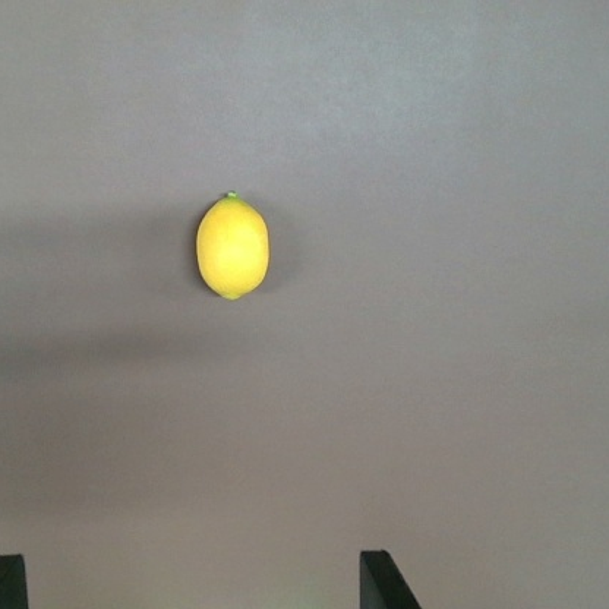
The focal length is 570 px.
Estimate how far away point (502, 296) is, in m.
0.554
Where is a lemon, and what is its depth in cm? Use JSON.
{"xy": [233, 252], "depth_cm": 47.9}
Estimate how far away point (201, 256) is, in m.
0.496
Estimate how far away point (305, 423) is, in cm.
59.6
